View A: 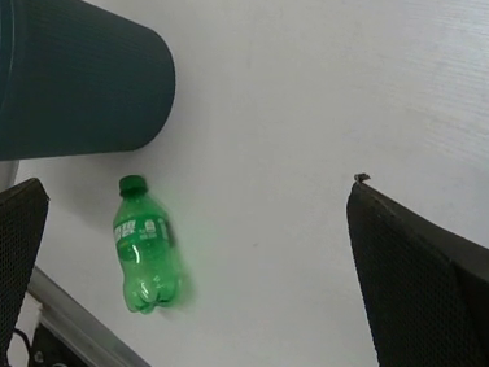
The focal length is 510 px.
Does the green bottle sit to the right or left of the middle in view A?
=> left
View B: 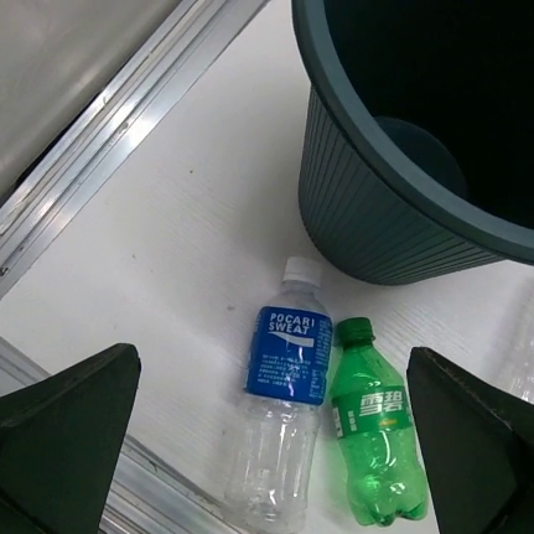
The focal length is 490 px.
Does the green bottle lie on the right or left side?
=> right
